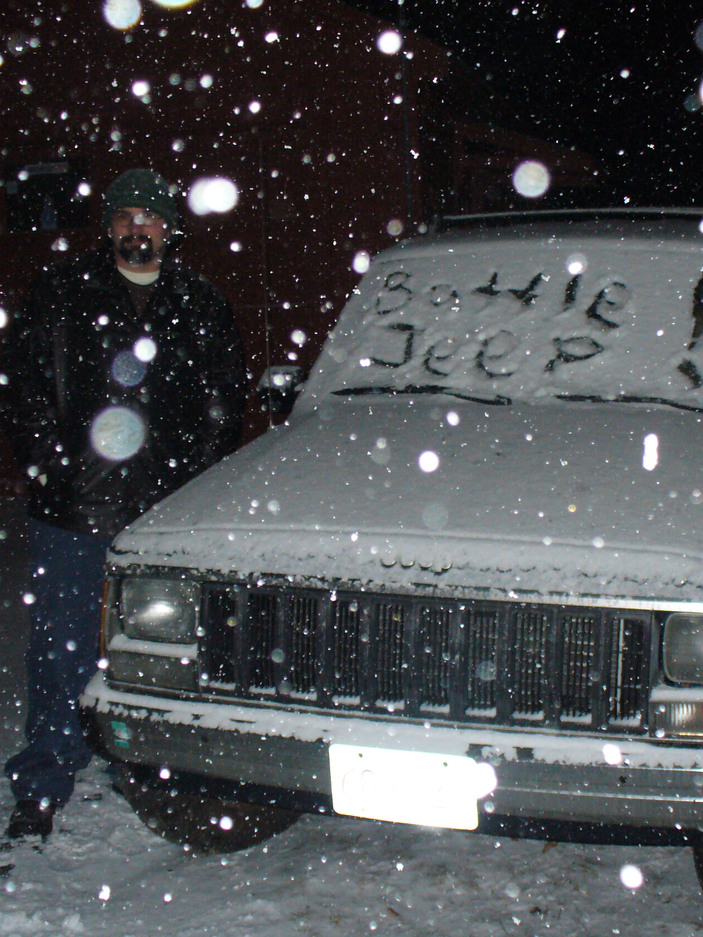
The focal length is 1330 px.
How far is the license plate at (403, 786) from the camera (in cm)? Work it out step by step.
Endpoints: (330, 779), (477, 793)
True span ≈ 29.2 cm
Apparent span = √((477 − 330)² + (793 − 779)²) = 148 px
Distance = focal length × true span ÷ apparent span = 1330 × 29.2 ÷ 148 = 262.4 cm
